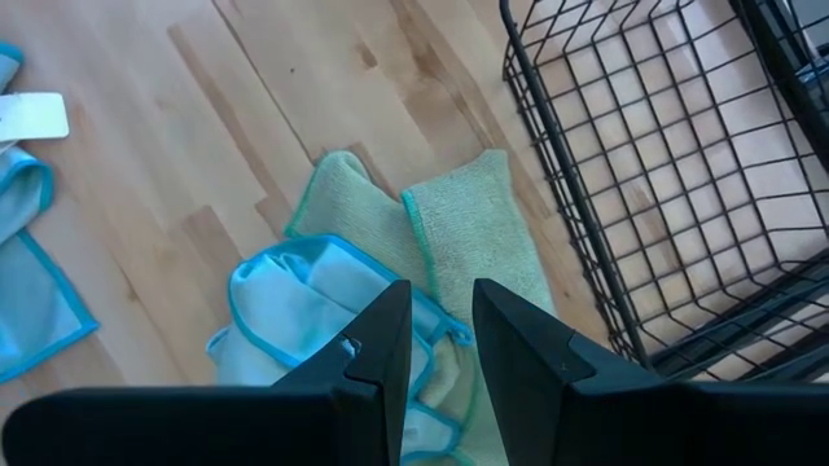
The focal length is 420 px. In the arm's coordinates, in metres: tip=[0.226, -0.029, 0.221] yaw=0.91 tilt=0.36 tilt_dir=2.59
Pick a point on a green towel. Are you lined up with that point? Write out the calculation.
Green towel: pixel (450, 238)
Spot straight below the gripper: (438, 258)
Gap right in the picture ~ 0.007 m
Gap up in the picture ~ 0.013 m
Picture right, in the arm's axes = (cos(yaw), sin(yaw)) = (cos(0.91), sin(0.91)) = (0.614, 0.790)
Picture up, in the arm's axes = (-sin(yaw), cos(yaw)) = (-0.790, 0.614)
Move = gap right * picture right + gap up * picture up = 0.007 * (0.614, 0.790) + 0.013 * (-0.790, 0.614) = (-0.006, 0.014) m
New position = tip + move = (0.226, -0.029) + (-0.006, 0.014) = (0.220, -0.015) m
Distance to move = sqrt((-0.006)**2 + 0.014**2) = 0.015 m
Lined up (within 0.02 m)? 0.015 < 0.02, so yes
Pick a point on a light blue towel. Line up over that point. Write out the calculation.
Light blue towel: pixel (47, 321)
Spot straight below the gripper: (438, 258)
Gap right in the picture ~ -0.307 m
Gap up in the picture ~ -0.055 m
Picture right, in the arm's axes = (cos(yaw), sin(yaw)) = (cos(0.91), sin(0.91)) = (0.614, 0.790)
Picture up, in the arm's axes = (-sin(yaw), cos(yaw)) = (-0.790, 0.614)
Move = gap right * picture right + gap up * picture up = -0.307 * (0.614, 0.790) + (-0.055) * (-0.790, 0.614) = (-0.145, -0.276) m
New position = tip + move = (0.226, -0.029) + (-0.145, -0.276) = (0.081, -0.305) m
Distance to move = sqrt((-0.145)**2 + (-0.276)**2) = 0.312 m
Lined up before moving (within 0.02 m)? 0.312 >= 0.02, so no
